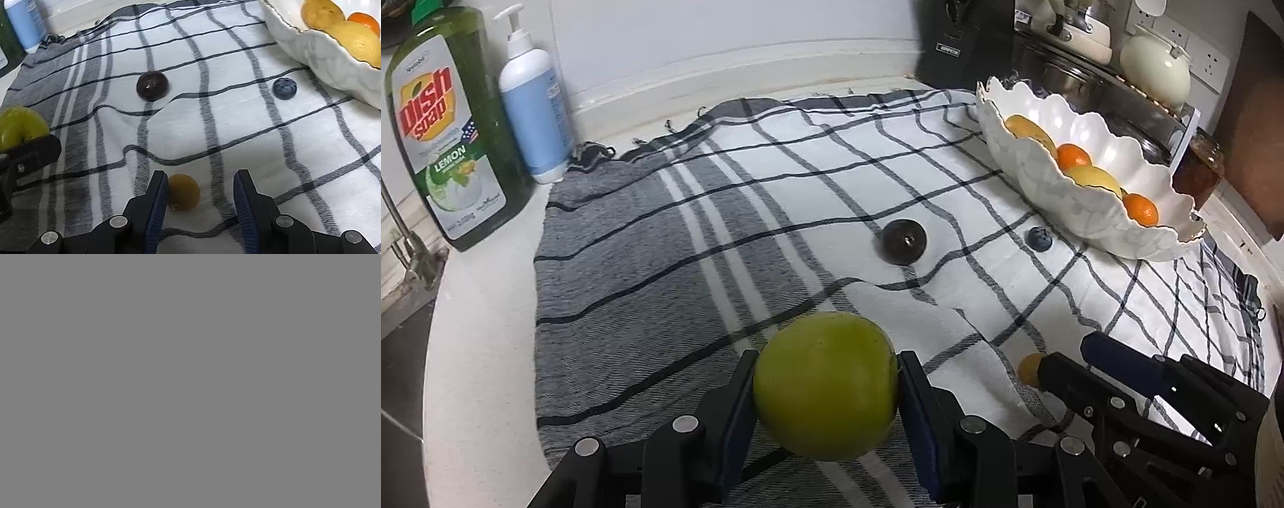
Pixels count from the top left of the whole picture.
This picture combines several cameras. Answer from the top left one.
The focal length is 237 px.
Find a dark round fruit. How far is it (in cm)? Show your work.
Pixel: (152, 85)
Opposite edges: (137, 93), (167, 78)
Apparent size = √((167 − 137)² + (93 − 78)²) = 34 px
True size ≈ 3.1 cm
Distance = focal length × true size / apparent size = 237 × 3.1 / 34 = 21.6 cm
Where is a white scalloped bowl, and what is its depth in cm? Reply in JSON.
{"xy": [368, 80], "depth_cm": 12.8}
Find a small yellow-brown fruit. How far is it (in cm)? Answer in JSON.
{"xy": [183, 191], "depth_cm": 13.2}
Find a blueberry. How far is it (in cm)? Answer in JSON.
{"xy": [284, 88], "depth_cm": 18.8}
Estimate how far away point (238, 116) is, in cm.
18.8
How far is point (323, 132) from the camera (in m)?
0.16
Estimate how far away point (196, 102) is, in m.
0.20
